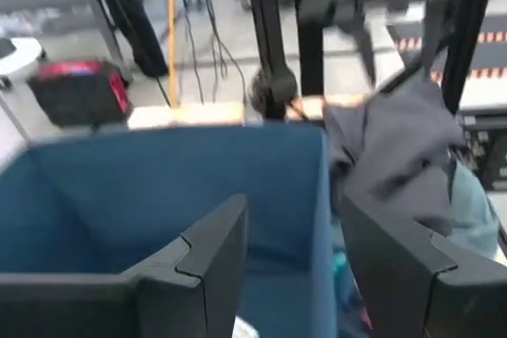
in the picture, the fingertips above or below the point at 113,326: above
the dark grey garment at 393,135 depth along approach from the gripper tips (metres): 0.390
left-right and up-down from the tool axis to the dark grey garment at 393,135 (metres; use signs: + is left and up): [-0.182, -0.096]
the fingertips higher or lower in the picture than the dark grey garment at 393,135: lower
